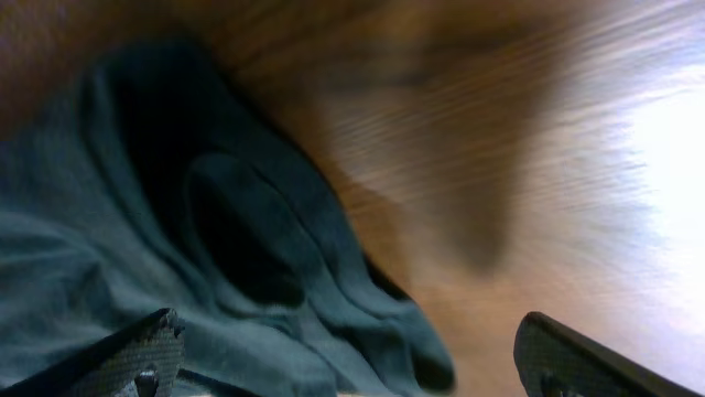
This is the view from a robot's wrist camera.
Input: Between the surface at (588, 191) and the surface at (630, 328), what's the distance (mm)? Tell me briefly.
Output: Just about 61 mm.
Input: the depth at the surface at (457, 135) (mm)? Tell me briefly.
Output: About 86 mm.
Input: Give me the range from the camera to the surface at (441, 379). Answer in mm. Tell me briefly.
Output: It's about 163 mm away.
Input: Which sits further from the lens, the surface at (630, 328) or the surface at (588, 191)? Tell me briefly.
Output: The surface at (630, 328) is farther.
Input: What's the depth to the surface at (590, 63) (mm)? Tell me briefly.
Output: Roughly 69 mm.
